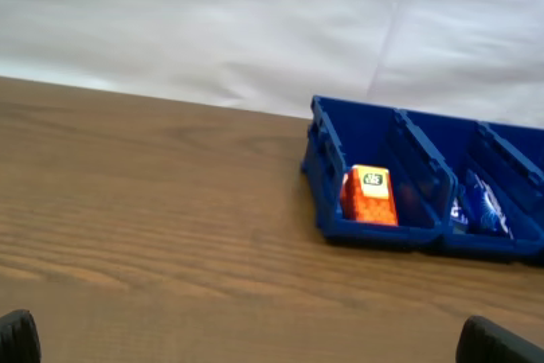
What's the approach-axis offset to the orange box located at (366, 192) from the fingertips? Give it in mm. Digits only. 281
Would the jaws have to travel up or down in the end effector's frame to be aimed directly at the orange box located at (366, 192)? down
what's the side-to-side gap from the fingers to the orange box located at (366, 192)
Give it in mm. right: 96
